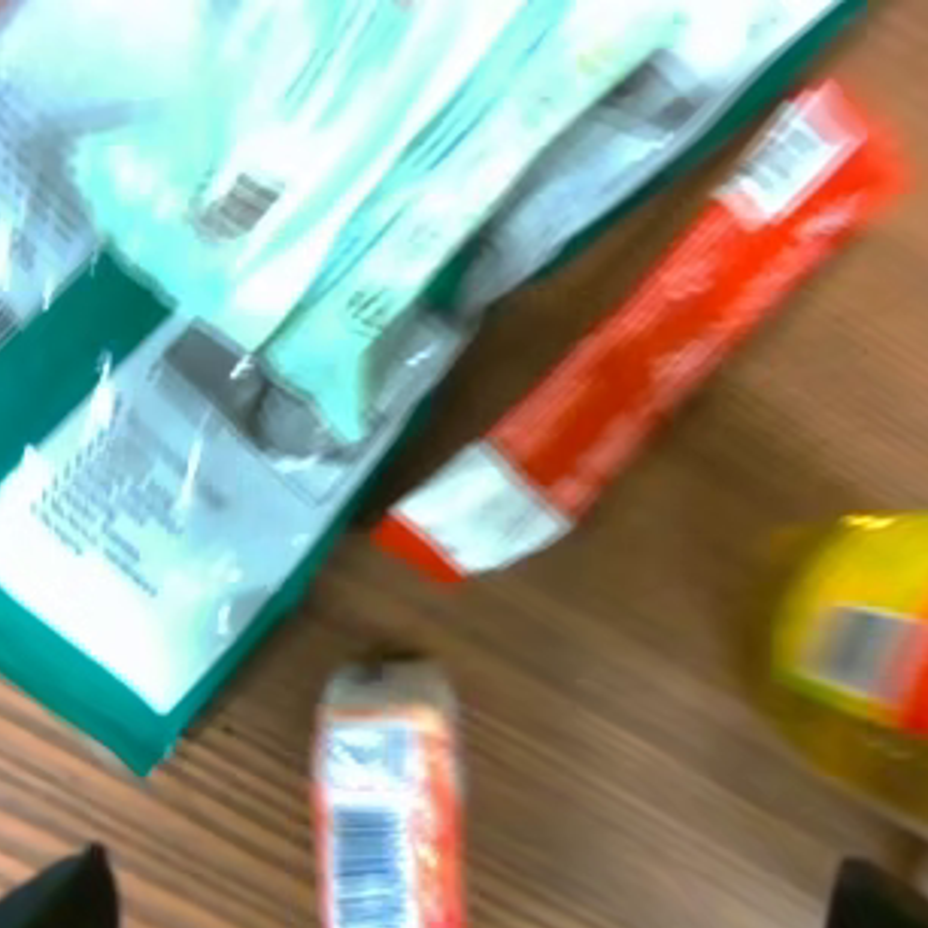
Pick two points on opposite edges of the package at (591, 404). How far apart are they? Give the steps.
Physical size ~ 15.1 cm
Endpoints: (430, 571), (865, 123)
Size in pixels = sqrt((865 - 430)**2 + (571 - 123)**2) = 624 px
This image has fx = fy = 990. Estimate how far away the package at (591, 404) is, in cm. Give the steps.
Depth = focal length * physical size / size in pixels = 990 * 15.1 / 624 = 24.0 cm
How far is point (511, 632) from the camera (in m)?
0.239
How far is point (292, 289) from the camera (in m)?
0.193
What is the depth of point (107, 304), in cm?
21.3
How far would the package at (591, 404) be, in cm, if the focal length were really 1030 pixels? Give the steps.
Depth = focal length * physical size / size in pixels = 1030 * 15.1 / 624 = 24.9 cm
